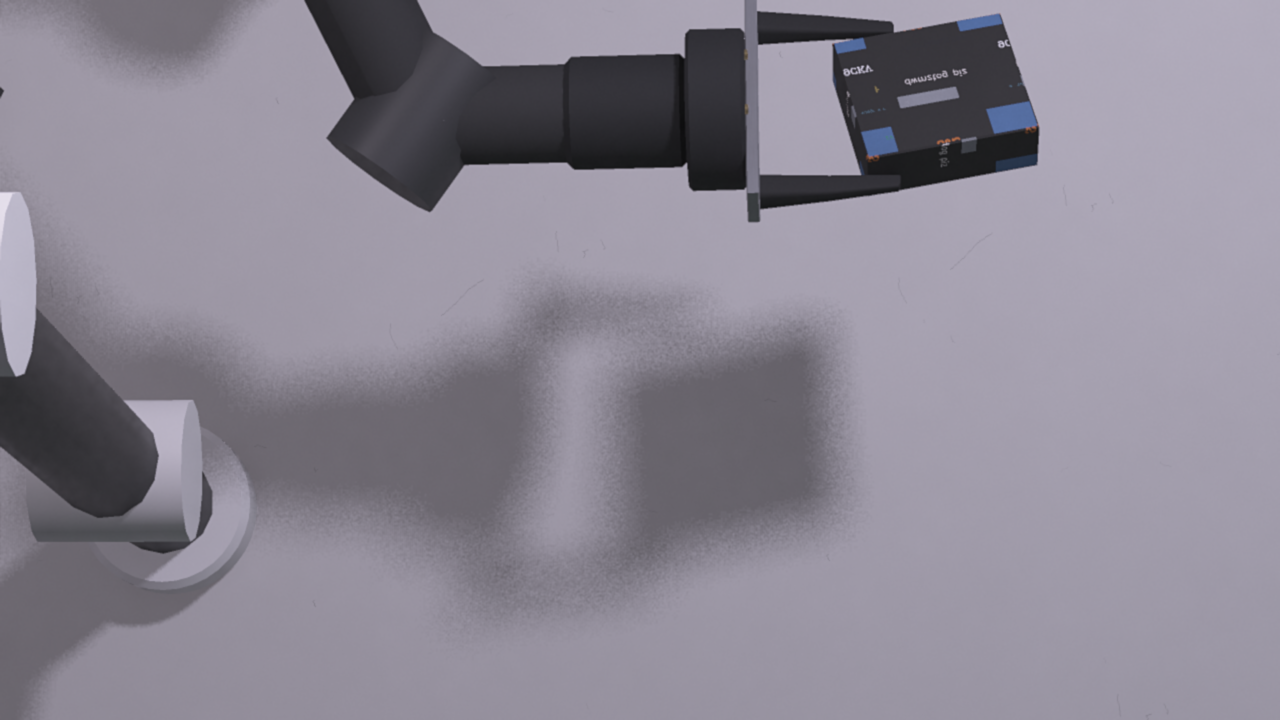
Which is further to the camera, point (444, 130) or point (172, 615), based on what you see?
point (172, 615)

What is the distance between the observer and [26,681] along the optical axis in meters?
1.984

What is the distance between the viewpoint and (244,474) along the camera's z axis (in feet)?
6.446

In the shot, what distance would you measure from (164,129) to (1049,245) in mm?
491

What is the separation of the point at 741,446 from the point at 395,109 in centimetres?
36.1

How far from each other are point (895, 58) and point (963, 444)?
31.9cm

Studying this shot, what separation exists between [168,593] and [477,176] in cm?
28.3

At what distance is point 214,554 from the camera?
1.955 meters

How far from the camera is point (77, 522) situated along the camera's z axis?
1.788m

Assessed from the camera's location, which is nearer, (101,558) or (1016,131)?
(1016,131)

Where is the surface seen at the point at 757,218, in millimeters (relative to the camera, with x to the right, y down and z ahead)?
(55, -66, 1711)

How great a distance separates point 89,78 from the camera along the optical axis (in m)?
2.031

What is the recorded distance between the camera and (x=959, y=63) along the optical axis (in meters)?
1.732

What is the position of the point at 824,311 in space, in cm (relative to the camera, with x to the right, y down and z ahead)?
(10.1, -2.6, 200.0)

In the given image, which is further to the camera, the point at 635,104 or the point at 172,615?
the point at 172,615

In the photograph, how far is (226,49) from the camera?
203.1cm

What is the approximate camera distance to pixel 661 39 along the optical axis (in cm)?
202.5

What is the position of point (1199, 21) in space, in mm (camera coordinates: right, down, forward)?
(308, -186, 2018)

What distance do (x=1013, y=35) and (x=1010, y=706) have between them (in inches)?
14.49

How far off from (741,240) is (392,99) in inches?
13.37

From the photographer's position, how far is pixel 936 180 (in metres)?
1.723
